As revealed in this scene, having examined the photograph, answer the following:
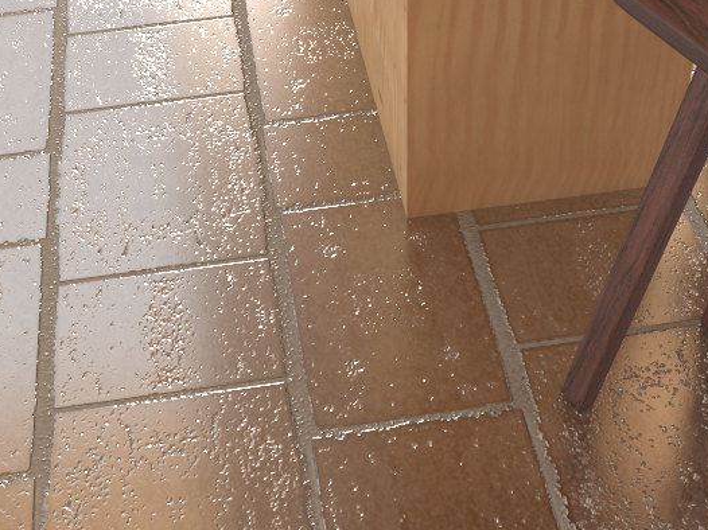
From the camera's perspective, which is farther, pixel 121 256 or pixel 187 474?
pixel 121 256

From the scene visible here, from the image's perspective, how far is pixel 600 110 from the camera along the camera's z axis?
2.25 metres

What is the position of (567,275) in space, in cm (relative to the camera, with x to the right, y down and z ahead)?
(40, 2, 226)

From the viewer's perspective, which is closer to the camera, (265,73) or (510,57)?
(510,57)

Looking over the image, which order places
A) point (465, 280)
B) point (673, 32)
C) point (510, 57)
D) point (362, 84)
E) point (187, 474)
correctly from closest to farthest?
point (673, 32), point (187, 474), point (510, 57), point (465, 280), point (362, 84)

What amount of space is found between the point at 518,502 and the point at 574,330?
1.23 ft

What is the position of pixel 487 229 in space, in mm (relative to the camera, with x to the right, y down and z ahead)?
(262, -71, 2351)

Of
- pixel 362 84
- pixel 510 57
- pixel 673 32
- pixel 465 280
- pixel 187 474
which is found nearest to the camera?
pixel 673 32

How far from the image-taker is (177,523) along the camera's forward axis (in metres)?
1.93

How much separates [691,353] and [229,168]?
99cm

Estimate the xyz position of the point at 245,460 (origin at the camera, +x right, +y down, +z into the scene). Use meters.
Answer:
(-0.18, 0.32, 2.00)

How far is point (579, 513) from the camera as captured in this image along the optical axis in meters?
1.92

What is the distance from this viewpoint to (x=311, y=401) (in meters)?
2.08

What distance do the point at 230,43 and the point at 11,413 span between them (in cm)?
110

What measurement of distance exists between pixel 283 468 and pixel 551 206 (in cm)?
79

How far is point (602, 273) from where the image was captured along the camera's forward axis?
2264mm

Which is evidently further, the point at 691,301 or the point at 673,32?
the point at 691,301

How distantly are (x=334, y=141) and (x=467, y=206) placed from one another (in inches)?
13.6

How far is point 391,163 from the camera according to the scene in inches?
98.0

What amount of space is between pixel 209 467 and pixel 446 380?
43 cm

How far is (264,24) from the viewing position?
2841 mm

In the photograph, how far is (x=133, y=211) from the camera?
2.41 meters

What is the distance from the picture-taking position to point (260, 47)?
109 inches
